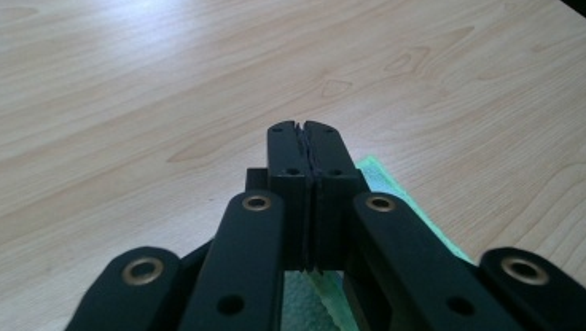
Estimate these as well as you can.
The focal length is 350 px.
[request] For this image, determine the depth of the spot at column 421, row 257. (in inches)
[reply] 2.4in
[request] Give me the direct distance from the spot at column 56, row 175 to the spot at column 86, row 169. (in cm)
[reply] 1.7cm
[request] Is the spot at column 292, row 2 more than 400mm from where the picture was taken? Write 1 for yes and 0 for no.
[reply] 0
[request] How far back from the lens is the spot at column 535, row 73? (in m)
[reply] 0.335m
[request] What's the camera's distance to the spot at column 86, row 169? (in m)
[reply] 0.202m
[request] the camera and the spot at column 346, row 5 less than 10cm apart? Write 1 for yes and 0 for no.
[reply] 0
